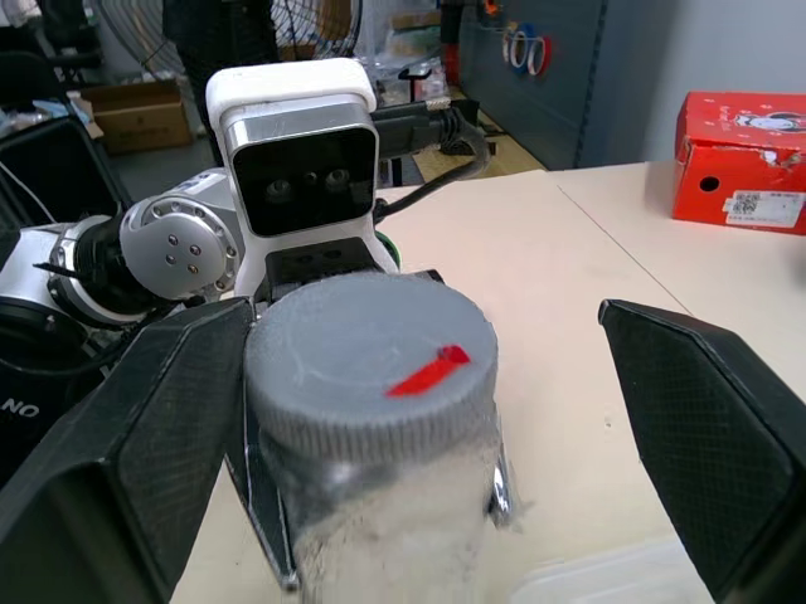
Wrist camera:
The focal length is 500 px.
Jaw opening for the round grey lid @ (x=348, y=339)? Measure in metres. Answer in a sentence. The estimated width of the round grey lid @ (x=348, y=339) is 0.043 metres.
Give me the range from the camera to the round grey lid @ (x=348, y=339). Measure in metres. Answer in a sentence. From the look of it, the round grey lid @ (x=348, y=339) is 0.090 metres from the camera.
